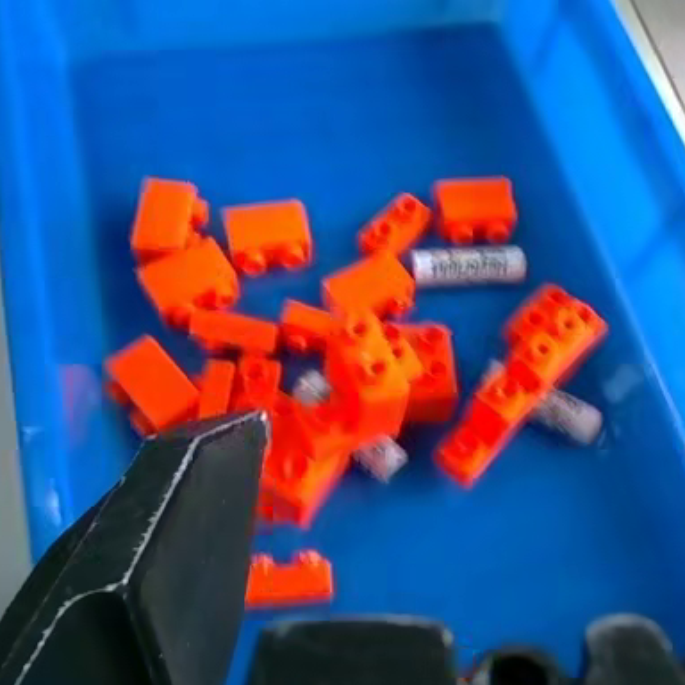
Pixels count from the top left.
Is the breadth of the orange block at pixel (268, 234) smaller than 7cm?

Yes

